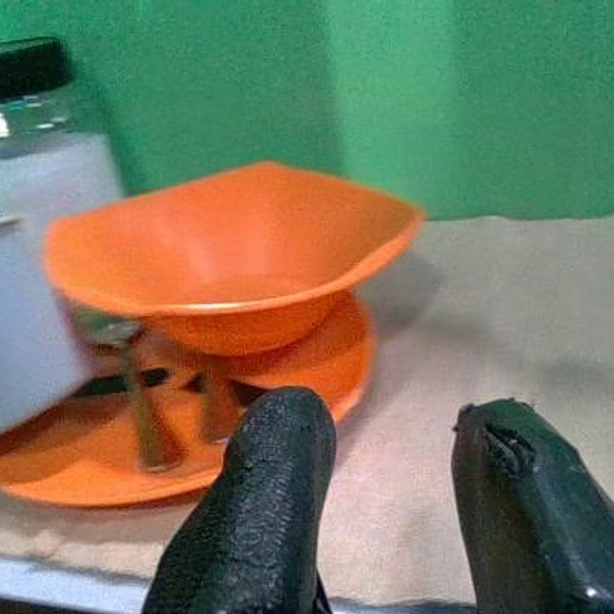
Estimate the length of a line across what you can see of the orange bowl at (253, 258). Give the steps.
True size ≈ 16.8 cm
Opposite edges: (83, 305), (423, 213)
Size in pixels = sqrt((423 - 83)^2 + (305 - 213)^2) = 352 px
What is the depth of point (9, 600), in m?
0.24
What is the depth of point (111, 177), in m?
0.44
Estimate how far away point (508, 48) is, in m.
0.38
